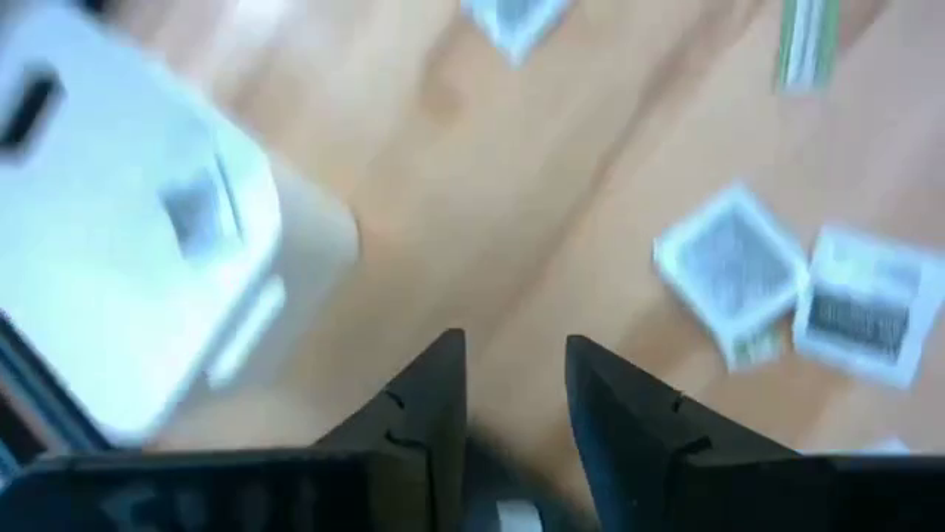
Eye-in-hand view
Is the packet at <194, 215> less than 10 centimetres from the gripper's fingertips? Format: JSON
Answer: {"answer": false}
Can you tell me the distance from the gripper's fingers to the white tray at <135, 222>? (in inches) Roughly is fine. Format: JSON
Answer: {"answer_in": 12}
